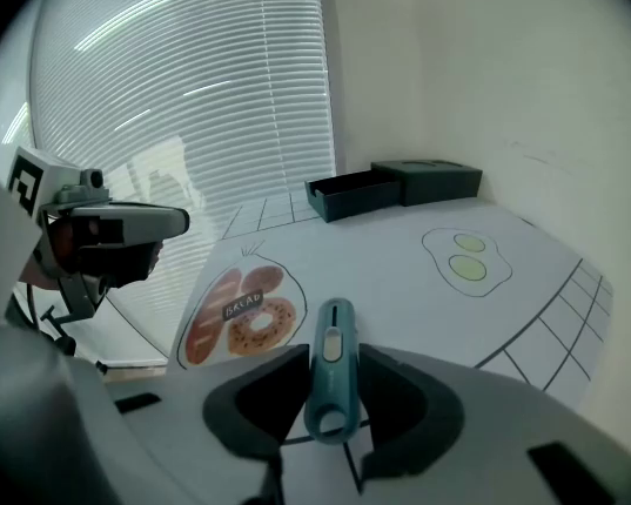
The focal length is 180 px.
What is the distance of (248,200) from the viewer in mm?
525

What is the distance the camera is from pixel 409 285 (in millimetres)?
159

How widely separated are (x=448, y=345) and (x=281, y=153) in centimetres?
55.8

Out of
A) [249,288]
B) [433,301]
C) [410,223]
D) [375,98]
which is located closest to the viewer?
[433,301]

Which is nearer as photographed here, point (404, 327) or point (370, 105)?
point (404, 327)

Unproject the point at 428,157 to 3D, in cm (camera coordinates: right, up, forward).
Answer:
(34.4, 30.2, 45.7)

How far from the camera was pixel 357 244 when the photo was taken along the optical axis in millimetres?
232

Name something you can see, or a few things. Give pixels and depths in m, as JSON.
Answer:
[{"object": "table", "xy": [451, 316], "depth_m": 0.120}]

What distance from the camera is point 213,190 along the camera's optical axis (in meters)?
0.492

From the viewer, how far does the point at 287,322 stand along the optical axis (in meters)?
0.152

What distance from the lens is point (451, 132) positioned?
1.129 feet

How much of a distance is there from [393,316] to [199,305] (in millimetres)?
207

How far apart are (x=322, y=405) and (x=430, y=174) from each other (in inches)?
14.90

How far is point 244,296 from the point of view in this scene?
0.187 metres

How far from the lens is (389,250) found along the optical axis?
209mm

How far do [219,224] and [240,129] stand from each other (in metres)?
0.292

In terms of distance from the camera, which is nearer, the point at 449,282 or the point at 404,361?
the point at 404,361

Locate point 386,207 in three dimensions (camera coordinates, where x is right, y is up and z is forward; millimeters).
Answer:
(133, 88, 318)
